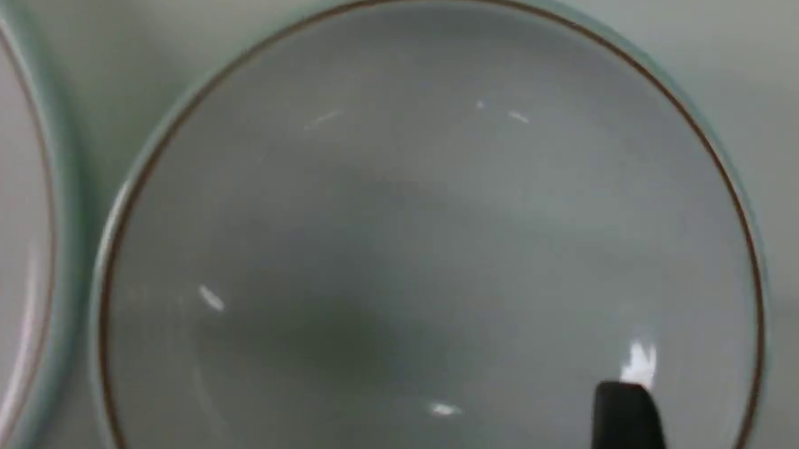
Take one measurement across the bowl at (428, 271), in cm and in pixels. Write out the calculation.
Physical span ~ 15.6 cm
Edge pixels: (99, 261), (761, 261)
Span in the image = 761 - 99 = 662 px
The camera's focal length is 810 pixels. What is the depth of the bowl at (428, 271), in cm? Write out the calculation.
Distance = focal length * physical span / span in the image = 810 * 15.6 / 662 = 19.1 cm
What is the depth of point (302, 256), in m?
0.191
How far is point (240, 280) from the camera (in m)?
0.190
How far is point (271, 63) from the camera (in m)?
0.189
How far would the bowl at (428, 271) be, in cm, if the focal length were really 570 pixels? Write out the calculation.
Distance = focal length * physical span / span in the image = 570 * 15.6 / 662 = 13.4 cm
